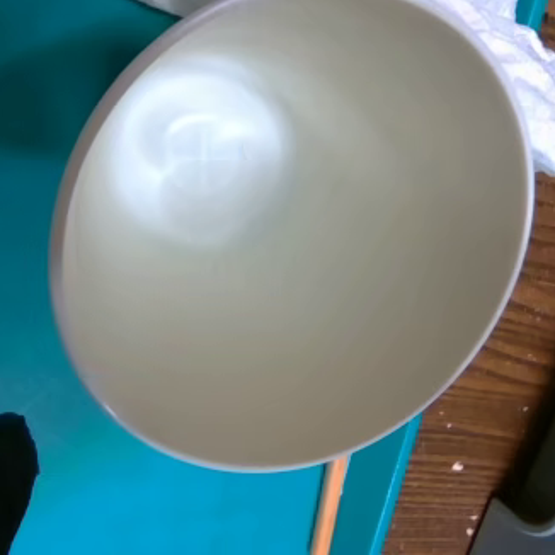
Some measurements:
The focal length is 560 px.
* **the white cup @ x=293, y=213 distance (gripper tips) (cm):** 5.7
